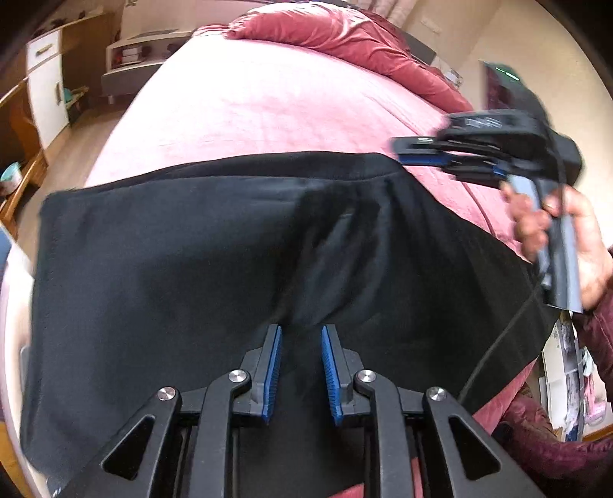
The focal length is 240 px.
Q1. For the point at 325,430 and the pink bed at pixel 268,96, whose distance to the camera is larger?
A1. The pink bed at pixel 268,96

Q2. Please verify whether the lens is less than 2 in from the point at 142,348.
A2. No

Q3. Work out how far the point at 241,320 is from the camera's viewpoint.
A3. 12.6 cm

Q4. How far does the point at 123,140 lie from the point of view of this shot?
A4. 18.9 cm

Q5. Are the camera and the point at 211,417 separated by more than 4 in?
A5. No

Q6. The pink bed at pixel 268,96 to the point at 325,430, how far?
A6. 39.7 cm

